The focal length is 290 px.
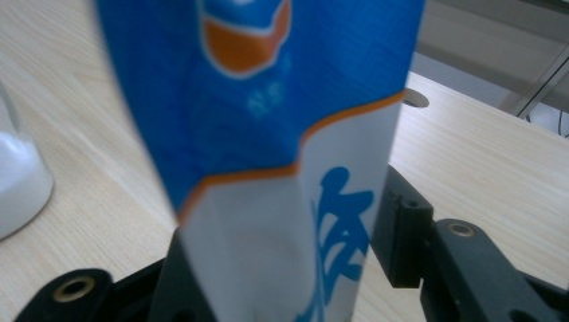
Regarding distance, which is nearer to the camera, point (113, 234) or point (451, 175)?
point (113, 234)

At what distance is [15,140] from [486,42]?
1.382 meters

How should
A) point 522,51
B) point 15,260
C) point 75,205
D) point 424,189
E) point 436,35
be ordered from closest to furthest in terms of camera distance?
point 15,260 → point 75,205 → point 424,189 → point 522,51 → point 436,35

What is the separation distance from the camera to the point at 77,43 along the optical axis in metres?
0.334

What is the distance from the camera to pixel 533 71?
105.2cm

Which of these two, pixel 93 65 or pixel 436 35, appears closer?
pixel 93 65

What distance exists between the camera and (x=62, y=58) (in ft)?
1.015

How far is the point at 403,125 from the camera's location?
321 mm

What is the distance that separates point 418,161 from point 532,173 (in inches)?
5.10

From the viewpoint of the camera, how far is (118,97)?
27.3 centimetres

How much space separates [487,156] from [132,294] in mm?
350

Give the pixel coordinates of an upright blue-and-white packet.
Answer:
[269, 134]

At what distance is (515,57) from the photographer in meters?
1.063

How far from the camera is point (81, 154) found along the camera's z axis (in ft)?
0.713

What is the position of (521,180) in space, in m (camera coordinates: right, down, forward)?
(0.235, 0.019, 0.287)

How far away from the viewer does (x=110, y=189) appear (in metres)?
0.200

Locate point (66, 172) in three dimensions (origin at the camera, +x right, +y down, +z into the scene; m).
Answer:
(-0.153, 0.008, 0.204)

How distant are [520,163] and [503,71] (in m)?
1.046
